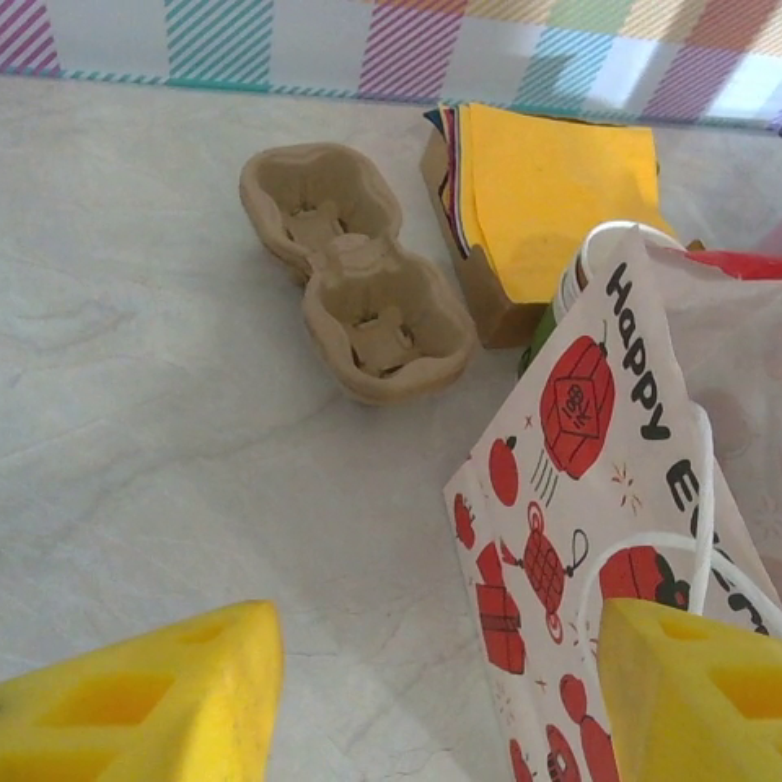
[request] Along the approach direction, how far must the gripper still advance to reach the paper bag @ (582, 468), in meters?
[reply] around 0.157 meters
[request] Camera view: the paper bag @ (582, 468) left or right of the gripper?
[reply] right
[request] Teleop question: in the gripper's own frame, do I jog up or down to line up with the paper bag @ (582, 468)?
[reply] down
